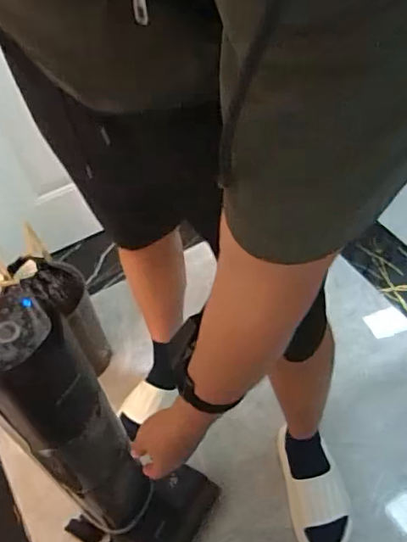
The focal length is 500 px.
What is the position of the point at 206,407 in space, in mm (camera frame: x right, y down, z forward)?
(4, 140, 496)

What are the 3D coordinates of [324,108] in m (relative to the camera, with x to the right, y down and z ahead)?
(0.059, -0.076, 0.242)

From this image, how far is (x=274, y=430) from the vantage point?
108.4cm

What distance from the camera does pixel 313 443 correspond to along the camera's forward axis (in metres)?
1.05

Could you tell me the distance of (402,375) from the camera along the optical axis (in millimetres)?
1194

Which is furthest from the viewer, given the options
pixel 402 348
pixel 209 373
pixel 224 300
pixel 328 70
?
pixel 402 348

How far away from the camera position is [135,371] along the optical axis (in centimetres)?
137.2

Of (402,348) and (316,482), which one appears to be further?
(402,348)

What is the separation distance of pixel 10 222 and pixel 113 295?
38.6cm

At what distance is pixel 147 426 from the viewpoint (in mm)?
594

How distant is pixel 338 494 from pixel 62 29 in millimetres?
953

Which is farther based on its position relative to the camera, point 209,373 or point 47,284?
point 47,284

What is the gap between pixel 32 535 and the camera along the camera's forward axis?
3.480 ft

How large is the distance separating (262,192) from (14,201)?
55.00 inches

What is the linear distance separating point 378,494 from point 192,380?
774 millimetres

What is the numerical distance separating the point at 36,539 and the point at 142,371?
0.47m

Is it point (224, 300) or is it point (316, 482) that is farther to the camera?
point (316, 482)

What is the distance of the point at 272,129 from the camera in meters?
0.26

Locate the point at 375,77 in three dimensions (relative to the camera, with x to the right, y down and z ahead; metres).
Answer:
(0.078, -0.086, 0.225)

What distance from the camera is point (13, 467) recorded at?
3.863 ft

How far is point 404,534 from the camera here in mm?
970

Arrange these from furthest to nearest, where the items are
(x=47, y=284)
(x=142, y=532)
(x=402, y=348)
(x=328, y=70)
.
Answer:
1. (x=402, y=348)
2. (x=47, y=284)
3. (x=142, y=532)
4. (x=328, y=70)

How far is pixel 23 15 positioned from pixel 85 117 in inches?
5.93
